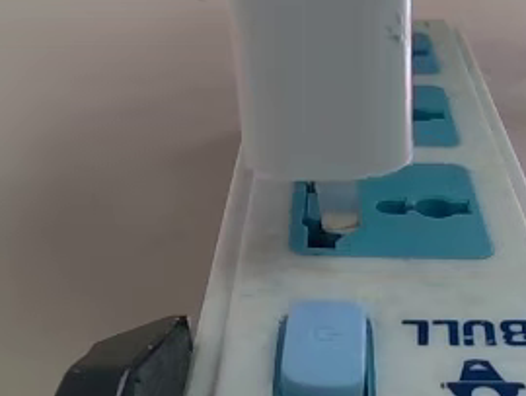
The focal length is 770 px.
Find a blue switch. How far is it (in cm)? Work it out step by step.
Position in the image: (326, 336)
Edges: (279, 356), (369, 356)
Size in the image = 369 − 279 = 90 px
Real size ≈ 1.1 cm
Depth = focal length × real size / size in the image = 770 × 1.1 / 90 = 9.4 cm
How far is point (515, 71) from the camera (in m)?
0.282
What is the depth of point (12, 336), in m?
0.143
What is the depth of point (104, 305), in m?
0.153
